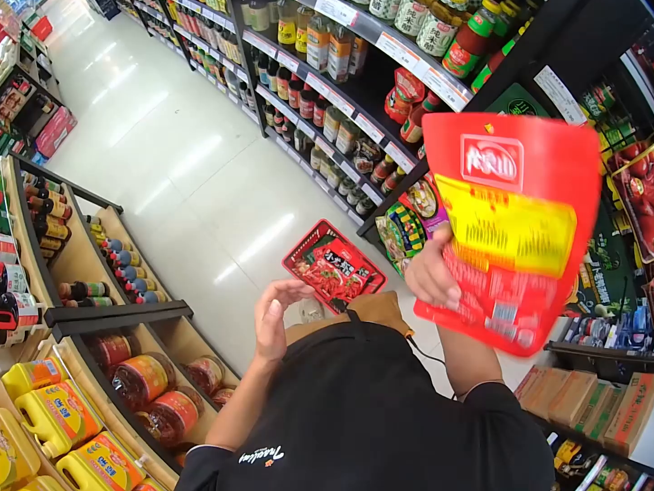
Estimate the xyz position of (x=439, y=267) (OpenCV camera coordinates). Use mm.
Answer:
(115, 22, 268)

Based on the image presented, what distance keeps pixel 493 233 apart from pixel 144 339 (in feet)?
3.34

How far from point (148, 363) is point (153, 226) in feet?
3.14

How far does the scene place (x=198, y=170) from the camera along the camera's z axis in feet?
4.75

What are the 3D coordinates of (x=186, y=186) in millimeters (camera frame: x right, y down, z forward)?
(-789, -336, 1412)

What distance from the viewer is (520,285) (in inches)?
7.74

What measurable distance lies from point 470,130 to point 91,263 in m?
1.15

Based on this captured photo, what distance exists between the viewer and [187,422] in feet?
1.98

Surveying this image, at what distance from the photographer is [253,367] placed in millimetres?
391

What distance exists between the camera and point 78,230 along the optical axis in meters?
0.77

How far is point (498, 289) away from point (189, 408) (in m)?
0.83

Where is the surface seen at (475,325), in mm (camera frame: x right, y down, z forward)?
(170, 89, 274)

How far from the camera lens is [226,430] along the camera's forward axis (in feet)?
1.16

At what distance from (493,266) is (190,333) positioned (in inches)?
51.32

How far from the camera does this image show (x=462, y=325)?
0.958 ft

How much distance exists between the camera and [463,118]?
186mm

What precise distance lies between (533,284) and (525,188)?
8.5 centimetres

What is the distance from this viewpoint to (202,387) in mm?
860
